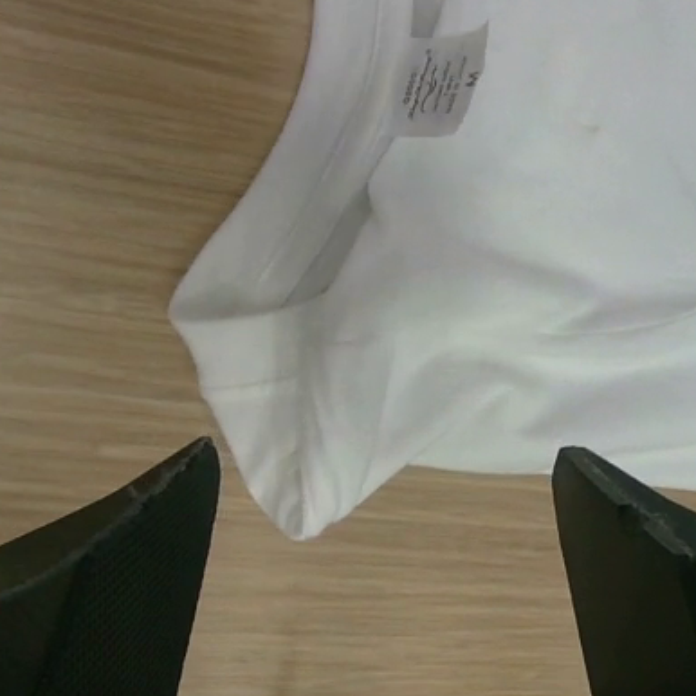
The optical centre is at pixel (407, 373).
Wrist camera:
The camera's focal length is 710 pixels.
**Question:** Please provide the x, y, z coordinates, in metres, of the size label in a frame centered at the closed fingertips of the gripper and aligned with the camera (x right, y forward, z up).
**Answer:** 0.014, 0.058, 0.108

